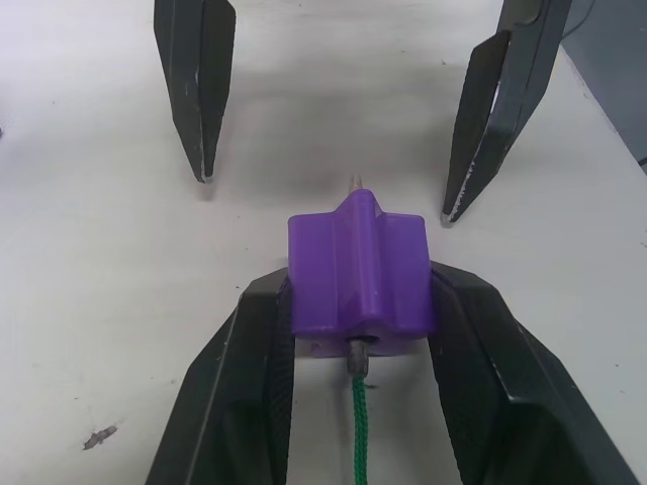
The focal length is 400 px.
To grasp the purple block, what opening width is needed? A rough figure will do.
3 centimeters
